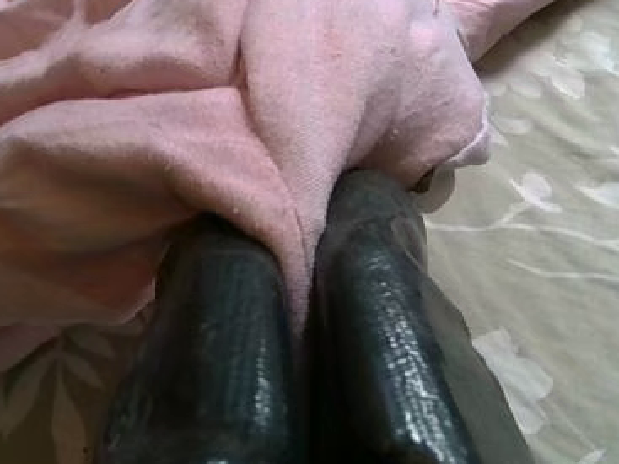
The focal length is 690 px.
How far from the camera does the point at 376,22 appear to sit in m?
0.091

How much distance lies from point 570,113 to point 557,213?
67 millimetres

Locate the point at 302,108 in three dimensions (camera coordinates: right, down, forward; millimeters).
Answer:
(-1, -14, 77)

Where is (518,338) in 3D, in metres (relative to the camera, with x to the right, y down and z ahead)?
(0.093, 0.047, 0.312)

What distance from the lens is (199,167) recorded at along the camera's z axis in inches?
2.92

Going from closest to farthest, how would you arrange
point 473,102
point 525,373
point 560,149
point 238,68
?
point 238,68
point 473,102
point 525,373
point 560,149

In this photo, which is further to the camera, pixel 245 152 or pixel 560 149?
pixel 560 149

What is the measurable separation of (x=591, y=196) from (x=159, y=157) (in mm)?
316

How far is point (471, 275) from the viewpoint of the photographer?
1.074 feet

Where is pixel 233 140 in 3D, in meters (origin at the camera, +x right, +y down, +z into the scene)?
(-0.009, -0.011, 0.077)

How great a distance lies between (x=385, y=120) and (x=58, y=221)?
48 mm

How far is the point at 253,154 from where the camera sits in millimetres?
75

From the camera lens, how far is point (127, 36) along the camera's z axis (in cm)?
9.8

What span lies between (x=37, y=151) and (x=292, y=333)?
4.7 centimetres

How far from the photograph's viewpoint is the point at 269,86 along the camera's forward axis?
0.079 meters

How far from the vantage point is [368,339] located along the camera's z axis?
0.196 feet

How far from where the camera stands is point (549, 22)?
407mm

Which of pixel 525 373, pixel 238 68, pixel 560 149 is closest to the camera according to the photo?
pixel 238 68

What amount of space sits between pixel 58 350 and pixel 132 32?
0.244 m

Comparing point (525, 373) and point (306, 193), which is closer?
point (306, 193)

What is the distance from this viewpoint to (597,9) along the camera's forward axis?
412 mm

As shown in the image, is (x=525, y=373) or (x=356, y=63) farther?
(x=525, y=373)
